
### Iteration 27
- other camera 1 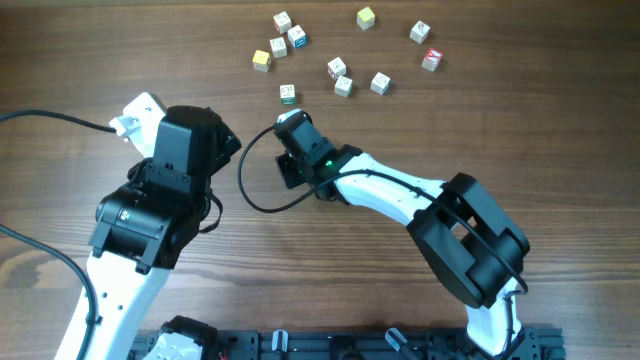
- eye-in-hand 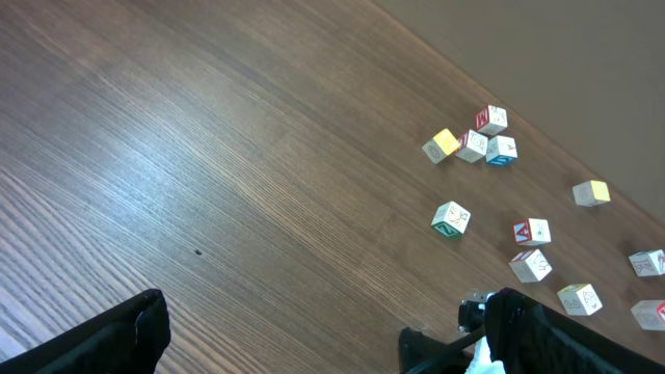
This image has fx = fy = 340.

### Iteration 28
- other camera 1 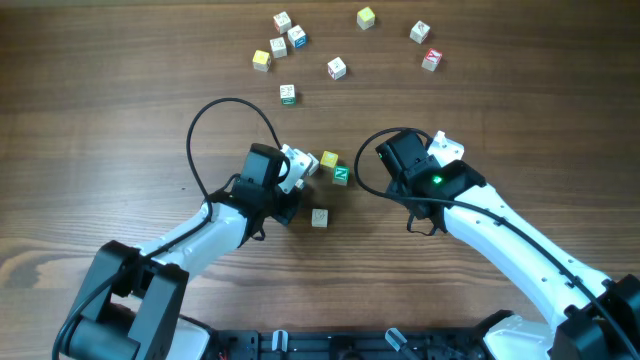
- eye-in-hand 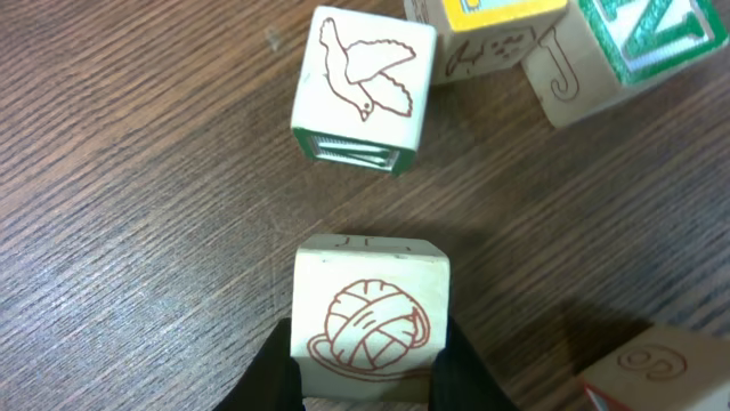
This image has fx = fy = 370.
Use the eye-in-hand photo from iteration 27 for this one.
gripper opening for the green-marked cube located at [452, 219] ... 3.9 centimeters
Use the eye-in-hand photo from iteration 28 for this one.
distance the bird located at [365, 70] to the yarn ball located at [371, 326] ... 5.6 centimeters
